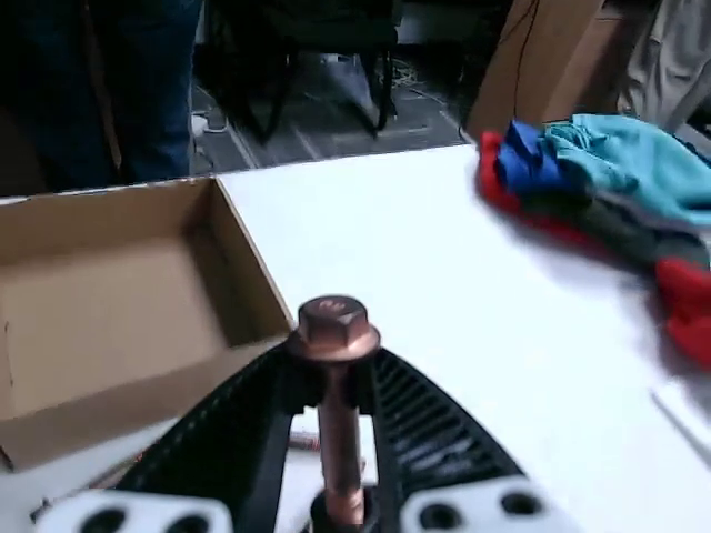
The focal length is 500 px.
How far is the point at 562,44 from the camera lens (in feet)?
5.059

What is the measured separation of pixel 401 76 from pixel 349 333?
2.321 metres

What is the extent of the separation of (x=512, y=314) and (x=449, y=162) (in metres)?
0.224

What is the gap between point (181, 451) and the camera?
0.291 feet

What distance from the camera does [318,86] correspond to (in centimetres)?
206.0

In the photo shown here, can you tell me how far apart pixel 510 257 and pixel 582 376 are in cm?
13.1

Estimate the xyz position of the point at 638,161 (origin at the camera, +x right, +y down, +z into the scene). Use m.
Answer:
(0.260, -0.095, 0.465)

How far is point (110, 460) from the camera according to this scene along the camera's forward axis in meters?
0.282

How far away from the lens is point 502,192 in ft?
1.702

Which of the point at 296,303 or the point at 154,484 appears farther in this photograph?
the point at 296,303

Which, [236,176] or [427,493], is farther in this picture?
[236,176]

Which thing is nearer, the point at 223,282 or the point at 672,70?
the point at 223,282

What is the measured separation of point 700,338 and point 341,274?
285 millimetres

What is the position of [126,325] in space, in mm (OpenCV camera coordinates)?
(-159, 42, 348)

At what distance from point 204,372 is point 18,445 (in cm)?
9.9

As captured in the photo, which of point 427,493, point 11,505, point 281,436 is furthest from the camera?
point 11,505

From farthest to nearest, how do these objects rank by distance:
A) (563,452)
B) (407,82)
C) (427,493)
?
1. (407,82)
2. (563,452)
3. (427,493)

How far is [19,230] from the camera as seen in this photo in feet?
1.171

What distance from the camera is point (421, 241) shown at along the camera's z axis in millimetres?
461

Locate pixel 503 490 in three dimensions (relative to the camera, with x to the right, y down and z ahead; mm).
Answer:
(22, 34, 75)

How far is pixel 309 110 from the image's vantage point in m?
1.931

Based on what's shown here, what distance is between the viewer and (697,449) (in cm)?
34.1

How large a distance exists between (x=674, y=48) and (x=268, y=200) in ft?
5.181
